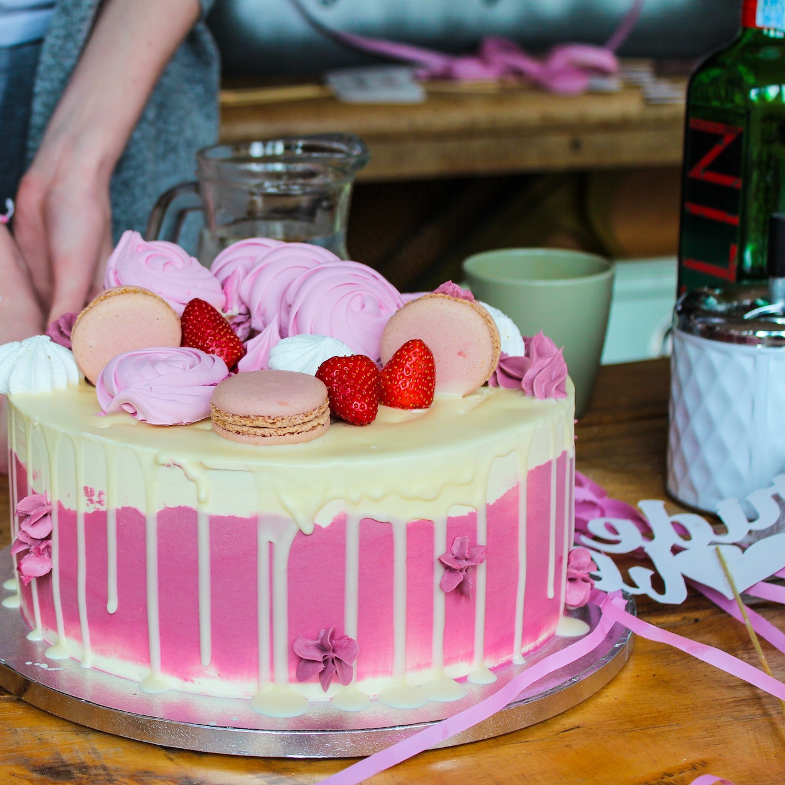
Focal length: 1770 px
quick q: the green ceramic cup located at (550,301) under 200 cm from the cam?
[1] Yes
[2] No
[1] Yes
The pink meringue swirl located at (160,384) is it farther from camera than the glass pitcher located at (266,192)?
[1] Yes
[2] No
[2] No
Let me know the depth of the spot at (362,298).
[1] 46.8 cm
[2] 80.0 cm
[2] 80.0 cm
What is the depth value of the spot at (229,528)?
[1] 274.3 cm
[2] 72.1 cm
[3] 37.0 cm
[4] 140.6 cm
[2] 72.1 cm
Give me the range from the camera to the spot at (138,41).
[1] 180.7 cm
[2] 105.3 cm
[2] 105.3 cm
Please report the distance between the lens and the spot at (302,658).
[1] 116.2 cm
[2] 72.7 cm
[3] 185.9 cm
[2] 72.7 cm
